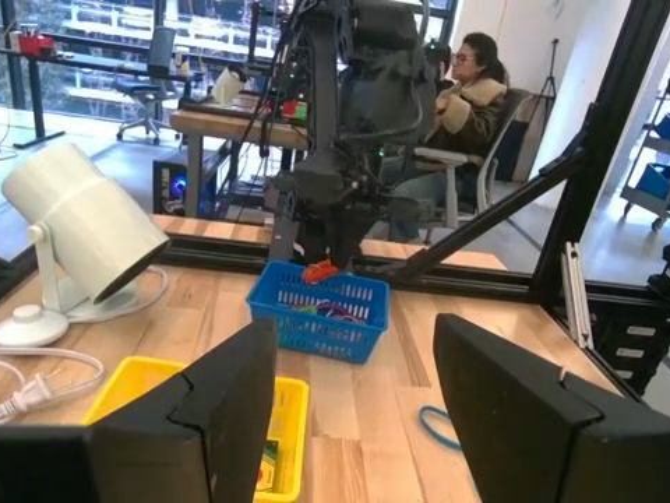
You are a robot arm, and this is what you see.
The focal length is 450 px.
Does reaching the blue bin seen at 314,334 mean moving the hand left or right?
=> left
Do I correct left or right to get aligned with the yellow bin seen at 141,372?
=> left
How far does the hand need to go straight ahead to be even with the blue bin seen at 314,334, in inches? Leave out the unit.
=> 13.2
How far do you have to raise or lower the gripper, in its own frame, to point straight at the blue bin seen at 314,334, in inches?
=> 7.5 down
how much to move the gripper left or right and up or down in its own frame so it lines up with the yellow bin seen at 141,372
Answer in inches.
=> 6.2 to the left / 6.4 down
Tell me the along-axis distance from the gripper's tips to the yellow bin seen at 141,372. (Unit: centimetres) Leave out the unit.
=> 22.0
